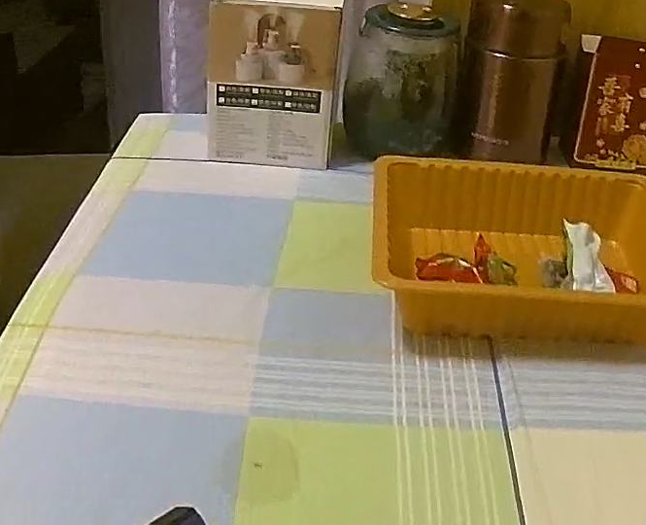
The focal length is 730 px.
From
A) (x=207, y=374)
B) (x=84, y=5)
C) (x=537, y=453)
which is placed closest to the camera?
(x=537, y=453)

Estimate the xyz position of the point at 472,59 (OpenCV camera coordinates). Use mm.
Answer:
(155, -221, 753)

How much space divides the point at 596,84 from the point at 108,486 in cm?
62.4

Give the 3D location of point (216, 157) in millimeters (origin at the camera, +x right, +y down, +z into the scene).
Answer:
(-117, -114, 776)

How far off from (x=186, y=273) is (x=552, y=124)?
444mm

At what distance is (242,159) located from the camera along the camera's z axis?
0.774 m

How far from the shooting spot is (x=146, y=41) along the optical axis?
108.6 centimetres

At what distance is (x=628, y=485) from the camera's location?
426mm

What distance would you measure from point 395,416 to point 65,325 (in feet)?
0.886

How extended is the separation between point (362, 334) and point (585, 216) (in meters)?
0.267

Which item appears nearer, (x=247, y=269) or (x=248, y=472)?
(x=248, y=472)

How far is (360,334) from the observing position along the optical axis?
21.77 inches

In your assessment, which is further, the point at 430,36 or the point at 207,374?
the point at 430,36

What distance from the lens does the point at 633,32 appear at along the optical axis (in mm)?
786

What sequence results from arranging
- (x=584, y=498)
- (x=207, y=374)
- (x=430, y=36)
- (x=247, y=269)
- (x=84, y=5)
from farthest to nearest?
(x=84, y=5), (x=430, y=36), (x=247, y=269), (x=207, y=374), (x=584, y=498)

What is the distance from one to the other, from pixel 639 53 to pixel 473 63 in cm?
18.1

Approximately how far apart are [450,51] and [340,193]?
189 mm

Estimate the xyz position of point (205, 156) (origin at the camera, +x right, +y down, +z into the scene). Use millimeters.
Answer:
(-131, -118, 789)

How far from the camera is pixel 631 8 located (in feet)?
2.521

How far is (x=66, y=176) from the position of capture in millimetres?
1017

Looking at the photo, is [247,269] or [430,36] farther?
[430,36]

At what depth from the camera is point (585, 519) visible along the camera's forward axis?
1.328 ft

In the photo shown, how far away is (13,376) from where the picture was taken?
50.1 centimetres
